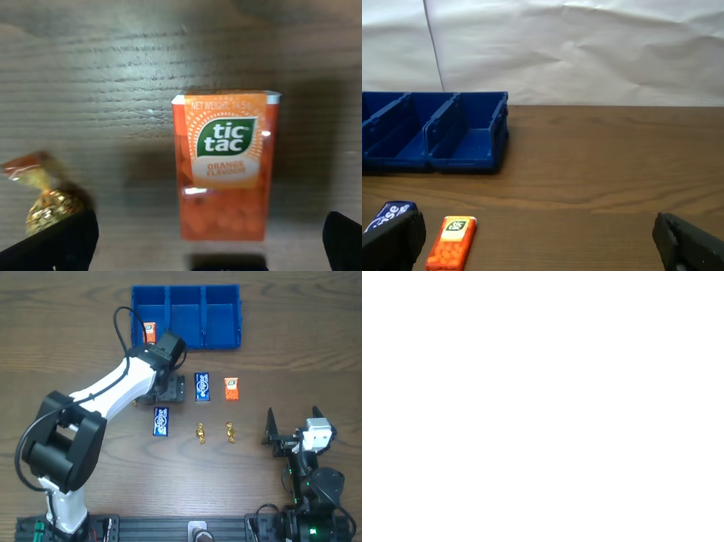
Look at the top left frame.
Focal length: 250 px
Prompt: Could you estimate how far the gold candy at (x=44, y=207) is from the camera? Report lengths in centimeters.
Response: Its depth is about 10.5 cm.

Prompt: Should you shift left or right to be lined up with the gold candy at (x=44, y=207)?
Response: Pretty sure it's left.

